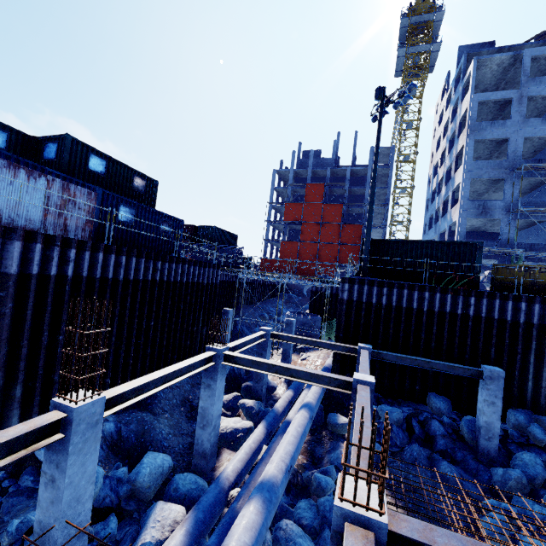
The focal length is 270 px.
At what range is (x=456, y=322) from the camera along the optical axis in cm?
1358

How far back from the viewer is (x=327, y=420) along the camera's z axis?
13445mm

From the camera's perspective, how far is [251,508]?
19.6ft

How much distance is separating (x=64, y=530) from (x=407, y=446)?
11.7 meters

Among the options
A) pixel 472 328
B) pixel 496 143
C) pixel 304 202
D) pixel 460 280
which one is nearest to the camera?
pixel 472 328

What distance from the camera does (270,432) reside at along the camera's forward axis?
1123 centimetres

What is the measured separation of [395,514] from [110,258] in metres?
10.9

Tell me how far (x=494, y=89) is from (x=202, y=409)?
44.3 m

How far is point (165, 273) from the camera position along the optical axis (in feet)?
43.1

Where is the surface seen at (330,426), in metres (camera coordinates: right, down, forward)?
(2.80, 7.49, 13.27)

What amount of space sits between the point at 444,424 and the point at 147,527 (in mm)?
12291

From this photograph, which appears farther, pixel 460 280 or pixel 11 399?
pixel 460 280

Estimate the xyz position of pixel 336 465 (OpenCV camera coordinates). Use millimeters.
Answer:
(2550, 7719, 10953)

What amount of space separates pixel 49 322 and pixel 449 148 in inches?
1705

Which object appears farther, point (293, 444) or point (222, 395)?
point (222, 395)

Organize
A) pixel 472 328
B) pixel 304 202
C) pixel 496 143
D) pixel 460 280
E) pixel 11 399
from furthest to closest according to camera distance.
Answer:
pixel 304 202, pixel 496 143, pixel 460 280, pixel 472 328, pixel 11 399

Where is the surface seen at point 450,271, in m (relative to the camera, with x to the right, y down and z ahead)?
(9.67, -0.07, 14.84)

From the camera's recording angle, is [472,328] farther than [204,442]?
Yes

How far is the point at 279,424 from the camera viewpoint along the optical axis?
12.4 meters

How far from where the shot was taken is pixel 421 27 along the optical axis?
41406 mm

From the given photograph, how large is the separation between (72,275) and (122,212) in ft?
17.4

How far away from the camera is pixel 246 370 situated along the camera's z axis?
56.6 feet

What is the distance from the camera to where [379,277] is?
16.5 meters
